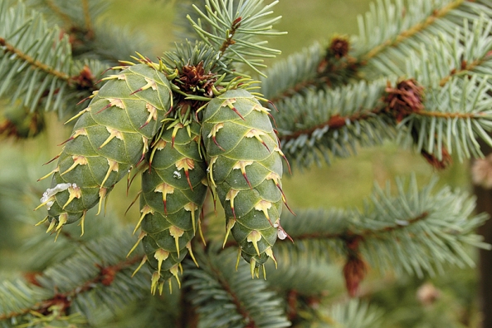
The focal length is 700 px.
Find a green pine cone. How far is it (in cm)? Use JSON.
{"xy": [245, 172], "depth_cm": 22.0}
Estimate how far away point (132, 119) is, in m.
0.22
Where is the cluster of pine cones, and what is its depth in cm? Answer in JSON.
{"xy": [173, 167], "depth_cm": 23.4}
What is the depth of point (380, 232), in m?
0.33
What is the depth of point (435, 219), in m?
0.32
